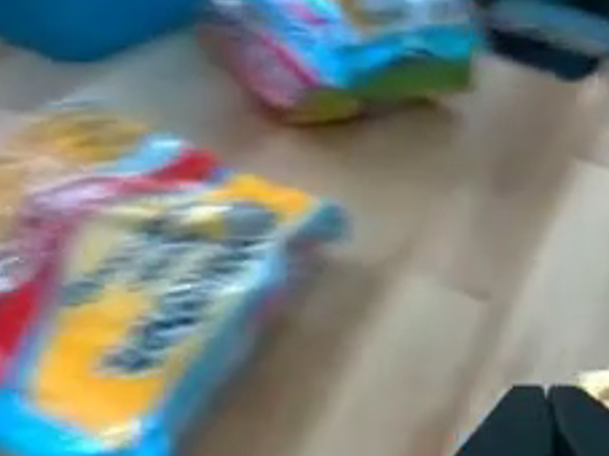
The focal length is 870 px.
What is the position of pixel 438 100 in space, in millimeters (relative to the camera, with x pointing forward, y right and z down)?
(480, 75, -70)

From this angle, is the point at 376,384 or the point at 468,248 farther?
the point at 468,248

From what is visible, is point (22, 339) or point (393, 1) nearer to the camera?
point (22, 339)

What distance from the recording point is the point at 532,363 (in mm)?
304

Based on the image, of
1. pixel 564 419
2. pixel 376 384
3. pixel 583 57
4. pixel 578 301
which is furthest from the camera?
pixel 578 301

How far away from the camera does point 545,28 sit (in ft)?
0.678

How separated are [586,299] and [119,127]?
19.1cm

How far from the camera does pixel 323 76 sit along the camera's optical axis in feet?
1.336

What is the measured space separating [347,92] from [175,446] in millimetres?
214

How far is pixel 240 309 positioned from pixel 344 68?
16.2 centimetres

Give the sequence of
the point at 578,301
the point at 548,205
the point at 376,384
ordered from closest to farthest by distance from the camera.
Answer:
the point at 376,384 → the point at 578,301 → the point at 548,205

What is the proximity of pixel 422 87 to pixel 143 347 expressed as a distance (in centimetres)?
24.1

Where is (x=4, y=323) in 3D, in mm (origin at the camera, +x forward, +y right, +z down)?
(250, -78, 26)

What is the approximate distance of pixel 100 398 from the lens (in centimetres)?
23.9

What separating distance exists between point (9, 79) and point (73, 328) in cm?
21.5

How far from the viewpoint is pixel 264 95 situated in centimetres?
44.0

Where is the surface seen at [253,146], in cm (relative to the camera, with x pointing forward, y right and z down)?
(41.1, -2.1, -3.7)

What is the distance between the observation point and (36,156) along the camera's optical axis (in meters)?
0.306

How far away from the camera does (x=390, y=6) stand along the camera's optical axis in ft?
1.346

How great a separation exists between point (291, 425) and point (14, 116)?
0.209 metres

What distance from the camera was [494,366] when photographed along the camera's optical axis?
11.88 inches

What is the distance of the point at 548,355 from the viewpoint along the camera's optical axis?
30.9 centimetres

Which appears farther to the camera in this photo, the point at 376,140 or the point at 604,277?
the point at 376,140
